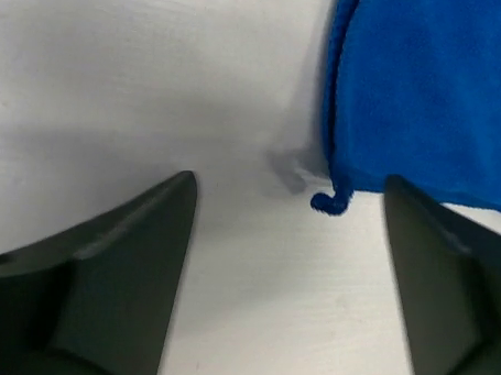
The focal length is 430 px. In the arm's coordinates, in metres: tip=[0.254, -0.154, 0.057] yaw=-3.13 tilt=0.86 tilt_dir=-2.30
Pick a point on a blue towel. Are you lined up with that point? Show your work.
Blue towel: at (494, 58)
Spot straight below the gripper: (246, 154)
Offset right in the picture ≈ 0.120 m
Offset up in the picture ≈ 0.033 m
Picture right, in the arm's axes = (cos(yaw), sin(yaw)) = (cos(-3.13), sin(-3.13)) = (-1.000, -0.012)
Picture up, in the arm's axes = (-sin(yaw), cos(yaw)) = (0.012, -1.000)
Move = offset right · picture right + offset up · picture up = 0.120 · (-1.000, -0.012) + 0.033 · (0.012, -1.000) = (-0.120, -0.034) m
Target = tip + move = (0.254, -0.154) + (-0.120, -0.034) = (0.134, -0.188) m
Distance to move = √((-0.120)² + (-0.034)²) = 0.125 m
Lined up (within 0.02 m)? 0.125 ≥ 0.02, so no
